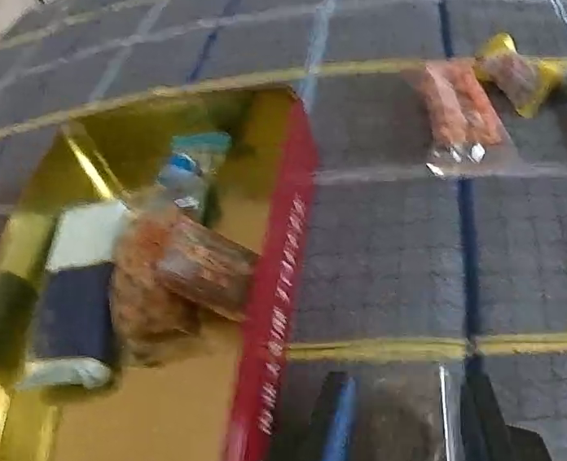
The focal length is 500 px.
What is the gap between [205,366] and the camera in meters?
0.245

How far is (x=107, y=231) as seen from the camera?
0.963 ft

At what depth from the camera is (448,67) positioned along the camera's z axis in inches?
11.90

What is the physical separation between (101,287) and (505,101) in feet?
0.903

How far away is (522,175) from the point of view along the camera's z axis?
0.259 metres

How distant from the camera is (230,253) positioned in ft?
0.794

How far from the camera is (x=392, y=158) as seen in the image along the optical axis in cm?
29.2

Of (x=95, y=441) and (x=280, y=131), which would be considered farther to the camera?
(x=280, y=131)

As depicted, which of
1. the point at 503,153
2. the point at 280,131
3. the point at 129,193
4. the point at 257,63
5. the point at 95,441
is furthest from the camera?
the point at 257,63

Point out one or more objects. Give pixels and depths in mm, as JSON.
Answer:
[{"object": "red side wall", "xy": [283, 278], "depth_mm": 234}, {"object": "small yellow-ended wrapper", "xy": [514, 78], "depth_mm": 288}]

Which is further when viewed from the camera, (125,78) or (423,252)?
(125,78)

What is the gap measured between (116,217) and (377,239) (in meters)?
0.159

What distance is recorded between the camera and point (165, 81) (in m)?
0.416

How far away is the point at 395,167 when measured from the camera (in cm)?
28.6

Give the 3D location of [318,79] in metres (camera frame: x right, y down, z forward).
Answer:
(0.023, -0.111, 0.359)

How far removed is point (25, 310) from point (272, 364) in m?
0.183

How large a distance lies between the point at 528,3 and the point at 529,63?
0.448ft

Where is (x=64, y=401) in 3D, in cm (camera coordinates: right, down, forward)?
(-12.9, 9.2, 25.4)
